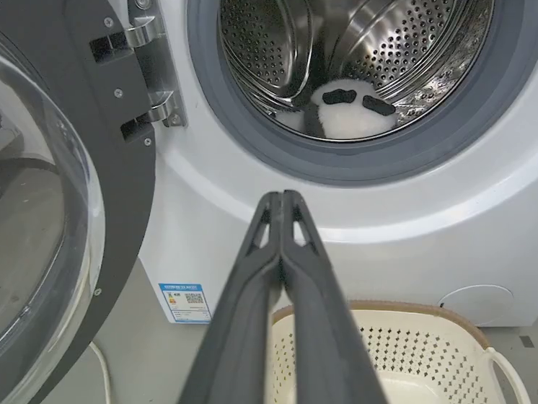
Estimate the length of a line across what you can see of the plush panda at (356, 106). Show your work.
Real span ~ 9.8 cm
Edges: (319, 119), (380, 99)
Span in the image = sqrt((380 - 319)**2 + (119 - 99)**2) = 64 px
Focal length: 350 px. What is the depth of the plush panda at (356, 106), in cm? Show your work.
Depth = focal length * real span / span in the image = 350 * 9.8 / 64 = 53.6 cm
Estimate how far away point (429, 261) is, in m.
0.475
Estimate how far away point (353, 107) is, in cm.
54.3
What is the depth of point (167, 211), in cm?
45.4
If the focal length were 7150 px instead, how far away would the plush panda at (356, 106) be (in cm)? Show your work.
Depth = focal length * real span / span in the image = 7150 * 9.8 / 64 = 1094.8 cm
